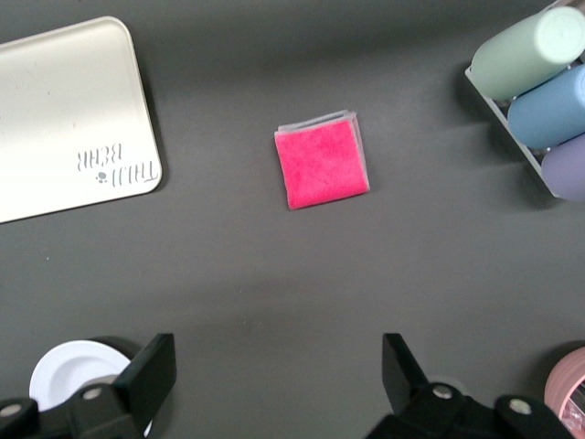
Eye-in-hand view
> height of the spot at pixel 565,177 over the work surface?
8.7 cm
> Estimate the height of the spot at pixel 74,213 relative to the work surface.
0.0 cm
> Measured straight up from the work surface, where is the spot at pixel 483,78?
7.4 cm
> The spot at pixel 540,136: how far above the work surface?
8.2 cm
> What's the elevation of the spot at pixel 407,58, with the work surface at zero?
0.0 cm
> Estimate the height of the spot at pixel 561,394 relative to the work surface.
6.9 cm
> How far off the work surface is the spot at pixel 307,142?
1.6 cm
